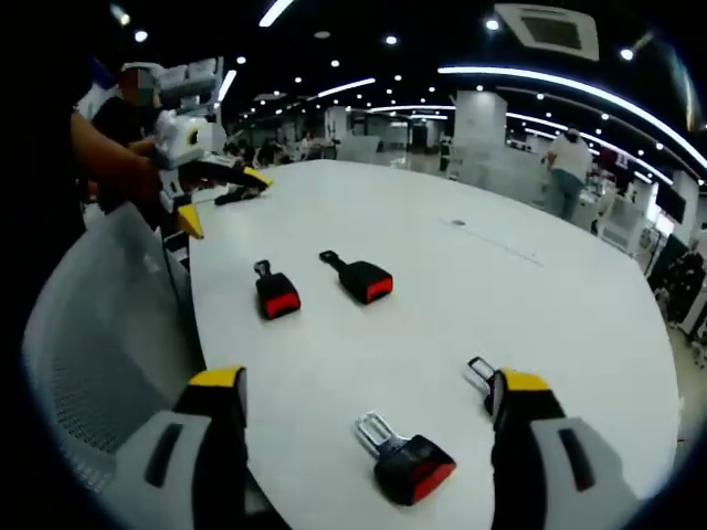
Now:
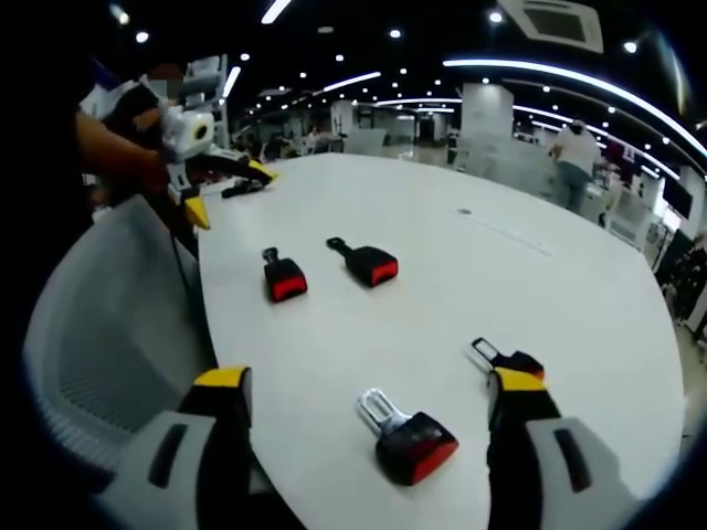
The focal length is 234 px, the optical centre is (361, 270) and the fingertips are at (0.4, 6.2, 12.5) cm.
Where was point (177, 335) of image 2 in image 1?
[167, 343]
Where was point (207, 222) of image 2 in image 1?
[200, 231]
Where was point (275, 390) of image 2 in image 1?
[270, 410]
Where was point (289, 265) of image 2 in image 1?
[282, 280]
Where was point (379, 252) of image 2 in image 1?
[374, 267]
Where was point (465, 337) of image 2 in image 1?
[462, 357]
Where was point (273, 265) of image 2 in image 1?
[265, 280]
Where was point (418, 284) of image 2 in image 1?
[412, 299]
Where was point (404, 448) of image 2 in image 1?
[403, 469]
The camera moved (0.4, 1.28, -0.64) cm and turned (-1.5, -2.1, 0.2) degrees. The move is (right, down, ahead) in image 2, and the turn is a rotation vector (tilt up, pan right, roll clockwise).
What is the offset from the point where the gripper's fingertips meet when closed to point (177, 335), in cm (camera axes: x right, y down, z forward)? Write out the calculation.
In image 1: (167, 343)
Lens distortion: too large to triangulate
Estimated depth ~ 20.1 cm
Right of the camera ~ -21.4 cm
Down from the camera ~ 7.5 cm
From the fingertips = (right, down, depth) - fingertips = (-21.4, 7.5, 20.1) - (0.4, 6.2, 12.5) = (-21.8, 1.3, 7.6) cm
If I closed now, would that point be between the fingertips? no
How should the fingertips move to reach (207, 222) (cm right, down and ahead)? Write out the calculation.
In image 1: (200, 231)
Lens distortion: too large to triangulate
Estimated depth ~ 22.9 cm
Right of the camera ~ -18.3 cm
Down from the camera ~ -5.7 cm
From the fingertips = (right, down, depth) - fingertips = (-18.3, -5.7, 22.9) - (0.4, 6.2, 12.5) = (-18.7, -11.9, 10.4) cm
If I closed now, would that point be between the fingertips? no
